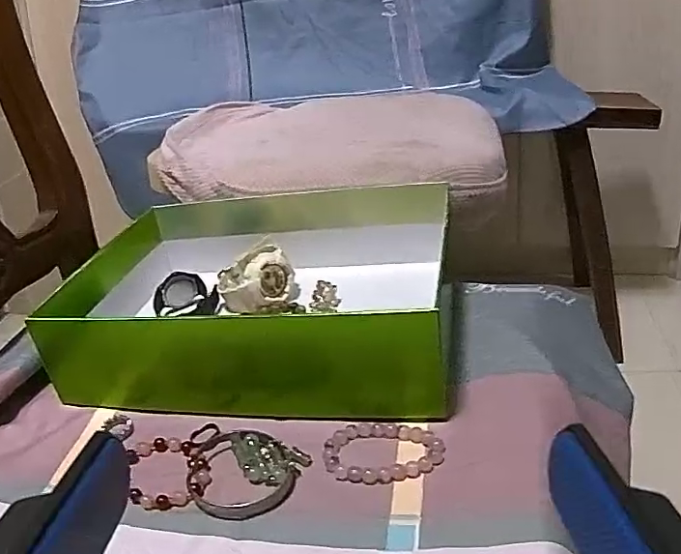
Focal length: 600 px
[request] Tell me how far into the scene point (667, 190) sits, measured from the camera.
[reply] 114cm
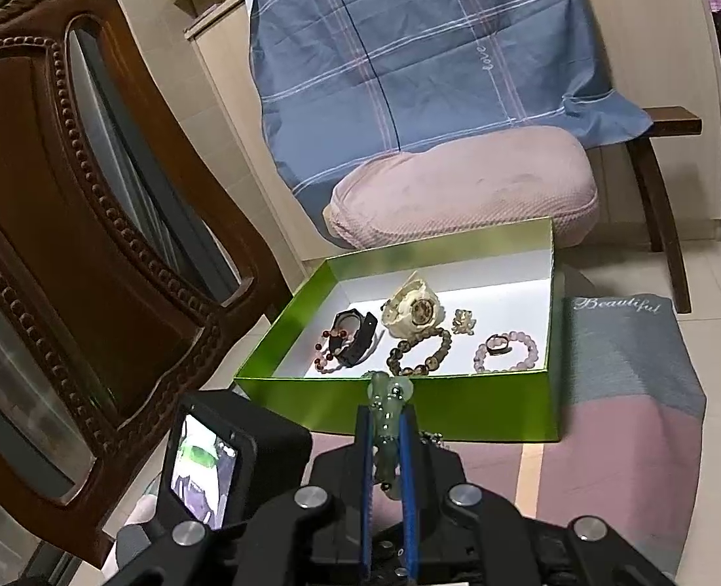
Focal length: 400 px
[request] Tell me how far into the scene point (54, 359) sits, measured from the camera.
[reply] 28cm
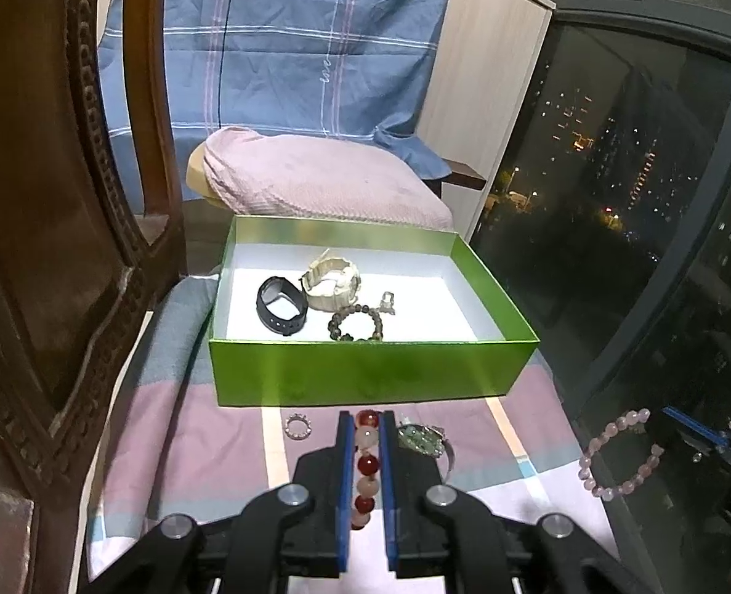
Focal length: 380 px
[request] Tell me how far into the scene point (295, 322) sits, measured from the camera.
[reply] 36cm
